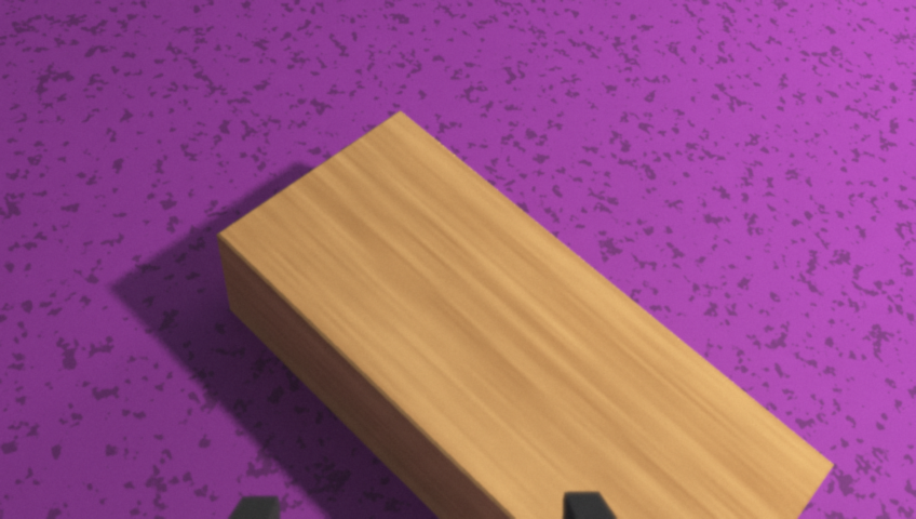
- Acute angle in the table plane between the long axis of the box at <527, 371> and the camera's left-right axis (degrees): 43
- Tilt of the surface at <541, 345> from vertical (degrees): 90
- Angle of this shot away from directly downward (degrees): 34
